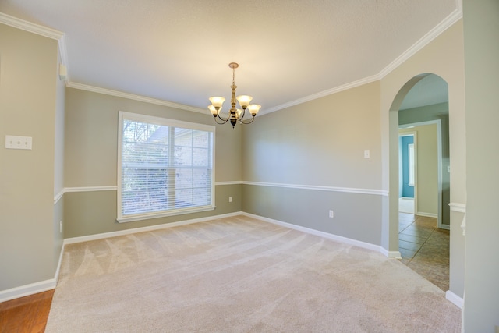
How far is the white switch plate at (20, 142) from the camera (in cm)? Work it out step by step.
Edge pixels: (5, 141), (32, 143)
Real span ≈ 24.5 cm
Span in the image = √((32 - 5)² + (143 - 141)²) = 27 px
Focal length ≈ 210 px
Distance = focal length · real span / span in the image = 210 · 24.5 / 27 = 190.6 cm
